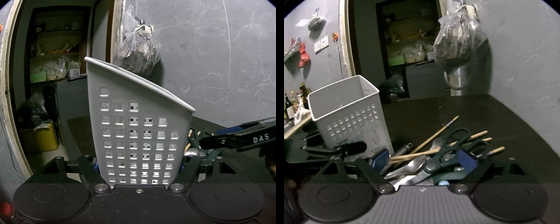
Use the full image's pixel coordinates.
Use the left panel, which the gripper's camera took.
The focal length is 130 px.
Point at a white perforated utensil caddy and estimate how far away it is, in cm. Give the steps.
Location: (138, 134)
Opposite edges: (90, 118), (185, 144)
Size in pixels = √((185 − 90)² + (144 − 118)²) = 98 px
Physical size ≈ 7.5 cm
Depth = focal length × physical size / size in pixels = 130 × 7.5 / 98 = 9.9 cm
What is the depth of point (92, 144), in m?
0.298
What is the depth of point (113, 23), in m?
0.686
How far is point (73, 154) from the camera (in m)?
1.118
